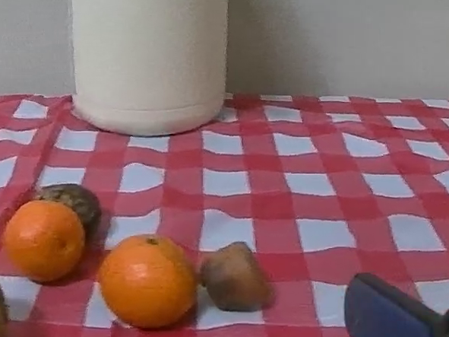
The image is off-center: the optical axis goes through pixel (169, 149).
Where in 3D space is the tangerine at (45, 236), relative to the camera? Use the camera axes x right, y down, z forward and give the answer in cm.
(-5.5, 4.3, 25.8)

